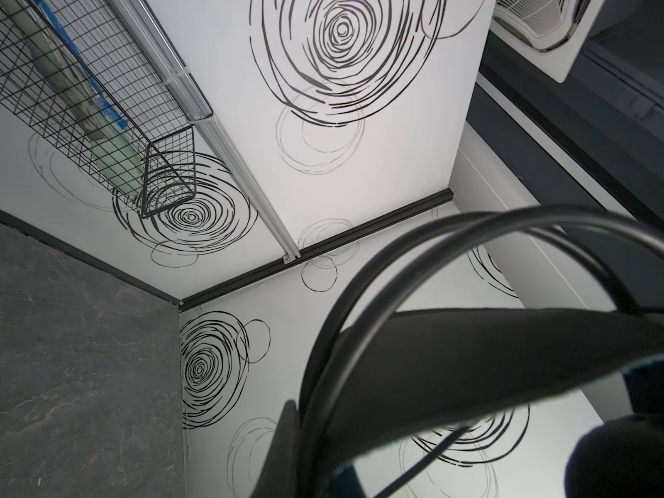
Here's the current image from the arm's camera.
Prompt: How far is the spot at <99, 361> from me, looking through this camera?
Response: 534 millimeters

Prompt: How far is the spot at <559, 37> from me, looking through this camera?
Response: 1626 millimeters

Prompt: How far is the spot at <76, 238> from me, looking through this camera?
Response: 573 millimeters

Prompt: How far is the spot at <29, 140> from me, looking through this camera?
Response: 417 millimeters

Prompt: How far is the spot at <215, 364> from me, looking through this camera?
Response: 820 millimeters

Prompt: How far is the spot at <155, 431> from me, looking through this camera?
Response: 605 millimeters

